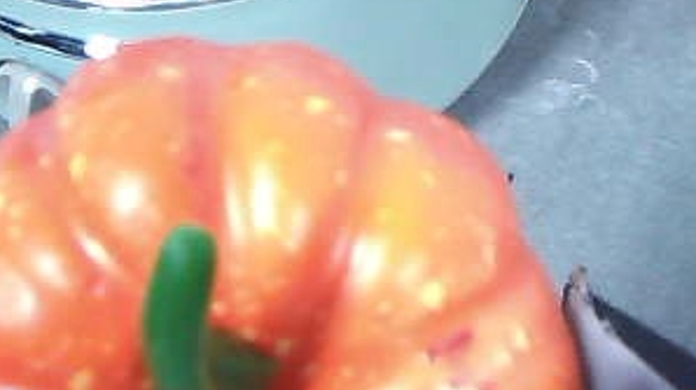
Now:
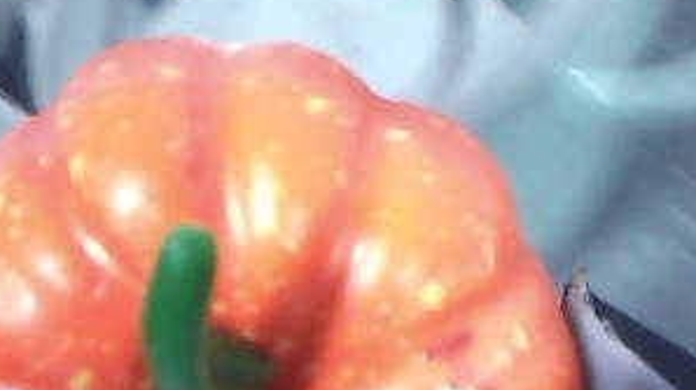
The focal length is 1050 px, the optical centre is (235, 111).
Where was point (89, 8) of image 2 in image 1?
out of view
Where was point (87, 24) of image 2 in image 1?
out of view
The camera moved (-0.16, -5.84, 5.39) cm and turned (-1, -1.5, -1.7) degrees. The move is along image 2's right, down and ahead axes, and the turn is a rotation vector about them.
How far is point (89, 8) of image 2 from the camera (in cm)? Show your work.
Same point in image 1: out of view, so can't triangulate
Depth ≈ 42.9 cm
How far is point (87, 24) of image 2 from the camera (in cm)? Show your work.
Same point in image 1: out of view, so can't triangulate
Depth ≈ 42.7 cm
